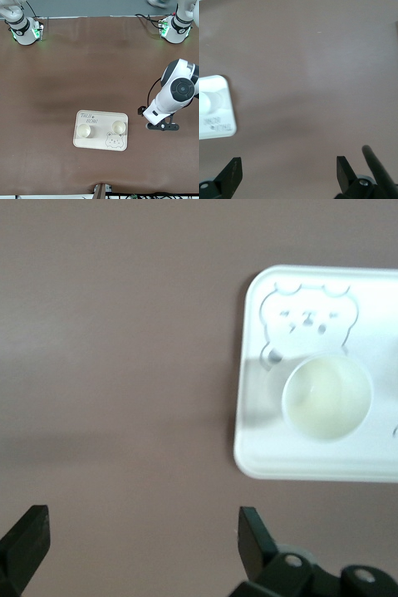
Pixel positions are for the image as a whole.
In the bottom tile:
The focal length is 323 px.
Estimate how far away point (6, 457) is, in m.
0.36
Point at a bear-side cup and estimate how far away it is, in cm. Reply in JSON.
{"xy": [327, 398], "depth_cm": 34.9}
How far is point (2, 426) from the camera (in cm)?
35.8
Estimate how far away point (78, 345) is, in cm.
34.1
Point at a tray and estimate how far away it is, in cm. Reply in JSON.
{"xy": [269, 457], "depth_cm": 36.0}
